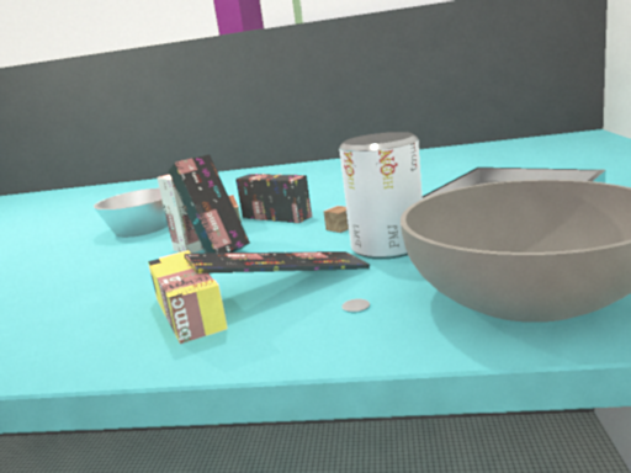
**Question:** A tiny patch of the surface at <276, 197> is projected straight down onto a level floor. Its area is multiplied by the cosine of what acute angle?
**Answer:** 90°.

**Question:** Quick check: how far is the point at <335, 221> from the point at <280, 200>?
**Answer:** 97 millimetres.

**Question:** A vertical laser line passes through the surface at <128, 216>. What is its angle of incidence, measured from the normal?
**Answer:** 69°.

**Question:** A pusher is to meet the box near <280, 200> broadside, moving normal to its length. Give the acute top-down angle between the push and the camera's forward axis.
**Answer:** 37°.

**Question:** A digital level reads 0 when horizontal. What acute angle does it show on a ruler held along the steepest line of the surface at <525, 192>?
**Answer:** 85°.

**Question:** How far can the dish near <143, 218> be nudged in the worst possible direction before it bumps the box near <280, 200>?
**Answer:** 87 millimetres.

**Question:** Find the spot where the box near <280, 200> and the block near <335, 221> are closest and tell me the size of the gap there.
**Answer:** 52 millimetres.

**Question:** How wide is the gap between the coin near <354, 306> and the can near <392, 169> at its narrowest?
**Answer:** 87 millimetres.

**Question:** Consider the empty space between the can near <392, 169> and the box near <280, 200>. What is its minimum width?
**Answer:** 118 millimetres.

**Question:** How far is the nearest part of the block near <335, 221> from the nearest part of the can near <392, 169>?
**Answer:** 42 millimetres.

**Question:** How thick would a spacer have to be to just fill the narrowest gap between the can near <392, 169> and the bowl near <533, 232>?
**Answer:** 37 millimetres.

